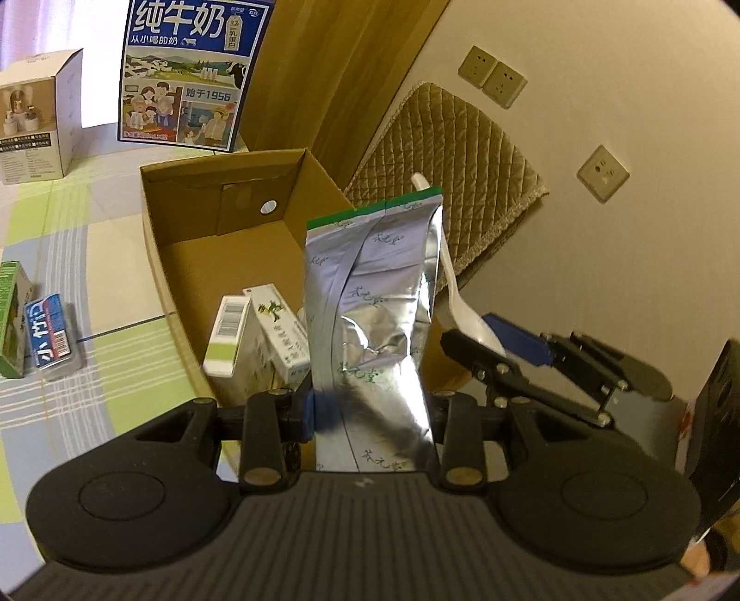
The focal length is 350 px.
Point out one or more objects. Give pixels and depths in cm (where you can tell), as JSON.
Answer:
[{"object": "checked tablecloth", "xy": [93, 379], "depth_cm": 27.0}, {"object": "open cardboard box", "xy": [157, 231]}, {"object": "white box", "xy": [33, 116]}, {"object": "silver foil pouch", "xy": [375, 315], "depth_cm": 11.3}, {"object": "green box", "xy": [12, 319]}, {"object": "spoon", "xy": [456, 296], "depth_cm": 22.6}]

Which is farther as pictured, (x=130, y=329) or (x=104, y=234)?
(x=104, y=234)

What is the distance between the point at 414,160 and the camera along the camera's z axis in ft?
2.626

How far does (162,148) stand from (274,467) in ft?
2.031

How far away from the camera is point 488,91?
665 millimetres

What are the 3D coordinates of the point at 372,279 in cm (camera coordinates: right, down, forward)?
(0.3, -0.5, 11.7)

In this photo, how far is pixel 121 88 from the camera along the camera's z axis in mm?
381

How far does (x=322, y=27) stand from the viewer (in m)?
0.569

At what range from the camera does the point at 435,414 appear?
100 millimetres

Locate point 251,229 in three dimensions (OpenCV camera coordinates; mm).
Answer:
(-161, -94, 471)

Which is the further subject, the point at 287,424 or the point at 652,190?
the point at 652,190

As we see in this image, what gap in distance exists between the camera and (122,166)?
43.5cm

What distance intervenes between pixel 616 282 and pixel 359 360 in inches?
27.51

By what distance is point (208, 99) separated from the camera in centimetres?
45.5

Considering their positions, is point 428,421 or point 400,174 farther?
point 400,174

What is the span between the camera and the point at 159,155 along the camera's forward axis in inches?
18.92

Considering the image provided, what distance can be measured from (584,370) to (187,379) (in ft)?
1.165

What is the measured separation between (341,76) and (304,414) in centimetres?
83.5
